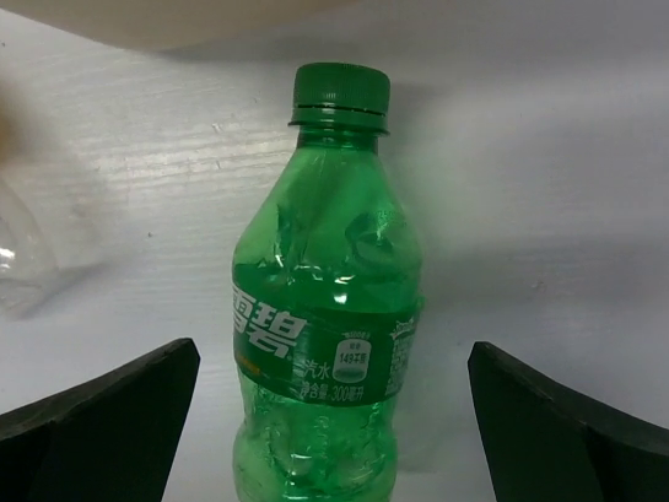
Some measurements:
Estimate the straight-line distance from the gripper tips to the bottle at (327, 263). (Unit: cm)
about 3.1 centimeters
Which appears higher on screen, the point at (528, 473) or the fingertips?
the fingertips
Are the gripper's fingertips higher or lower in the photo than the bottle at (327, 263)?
lower
